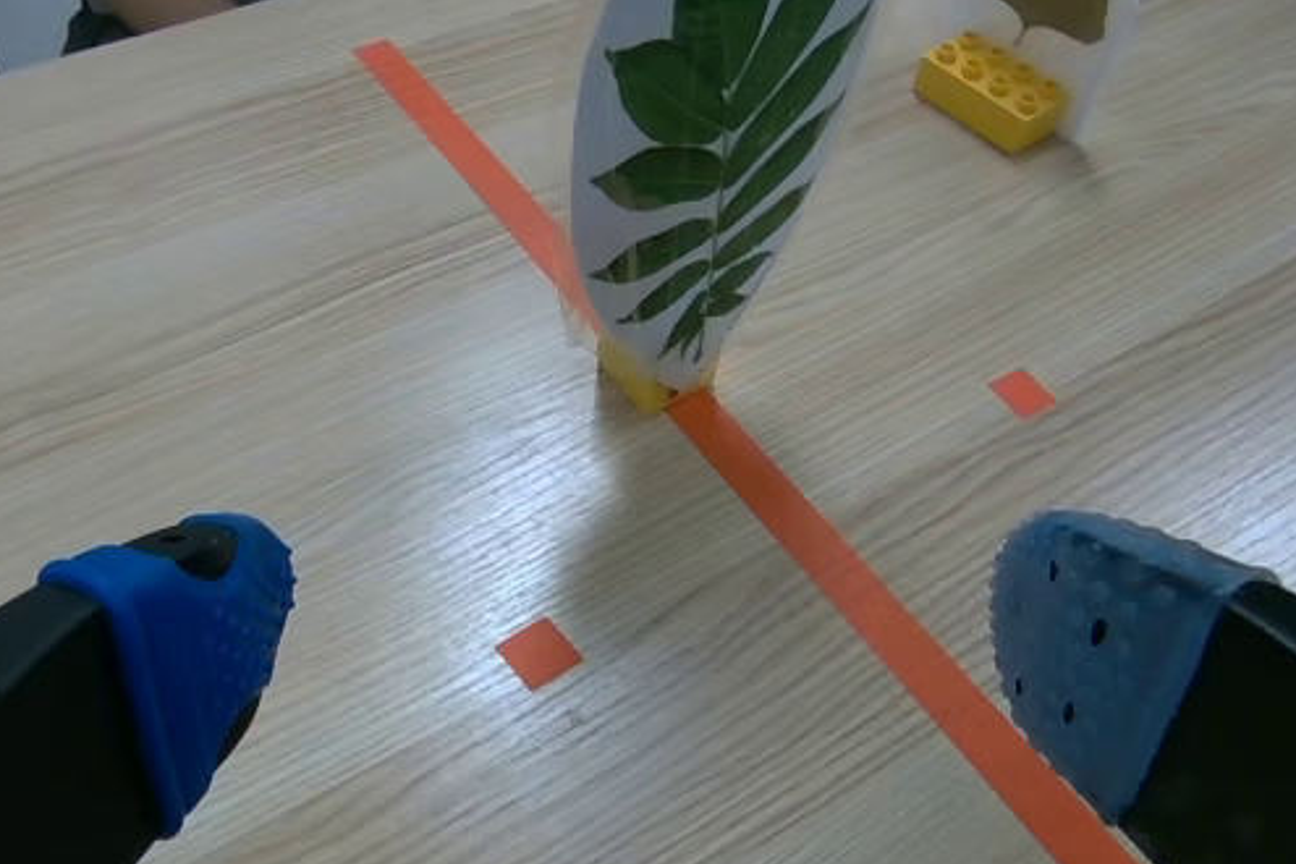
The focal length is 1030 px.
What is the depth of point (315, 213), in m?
0.437
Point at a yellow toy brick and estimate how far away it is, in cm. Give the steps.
Pixel: (975, 79)
Edge pixels: (929, 51), (1050, 129)
Apparent span = sqrt((1050 - 929)^2 + (129 - 51)^2) = 144 px
Actual span ≈ 6.8 cm
Distance = focal length * actual span / apparent span = 1030 * 6.8 / 144 = 48.6 cm
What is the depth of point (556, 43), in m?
0.515
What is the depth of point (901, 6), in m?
0.548
